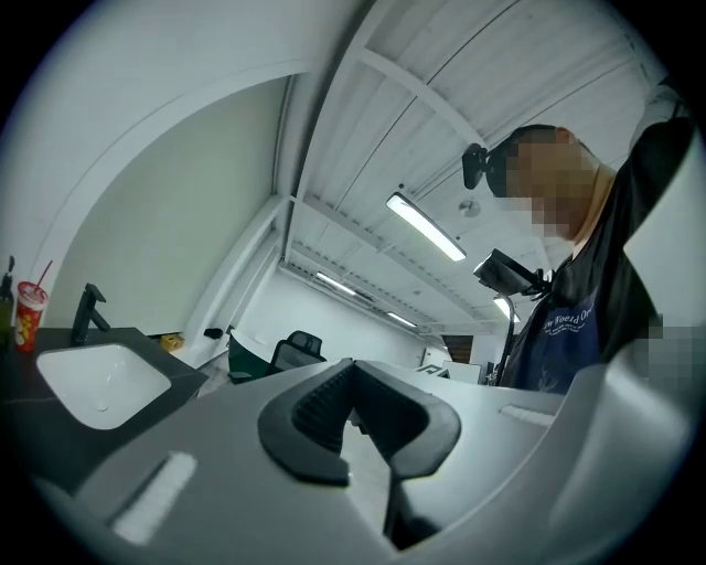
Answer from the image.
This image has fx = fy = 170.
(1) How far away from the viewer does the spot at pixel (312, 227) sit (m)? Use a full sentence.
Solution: From the viewpoint of this photo, the spot at pixel (312, 227) is 2.86 m away.
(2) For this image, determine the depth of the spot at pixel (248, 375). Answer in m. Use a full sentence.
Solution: The camera's distance to the spot at pixel (248, 375) comes out to 1.07 m.
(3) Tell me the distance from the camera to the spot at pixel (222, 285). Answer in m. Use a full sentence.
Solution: Relative to the camera, the spot at pixel (222, 285) sits at a depth of 1.48 m.
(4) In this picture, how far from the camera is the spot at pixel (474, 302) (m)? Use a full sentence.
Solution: The camera sees the spot at pixel (474, 302) at a depth of 2.98 m.
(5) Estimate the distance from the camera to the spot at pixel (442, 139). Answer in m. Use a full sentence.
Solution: Looking through the camera, the spot at pixel (442, 139) is about 1.00 m away.
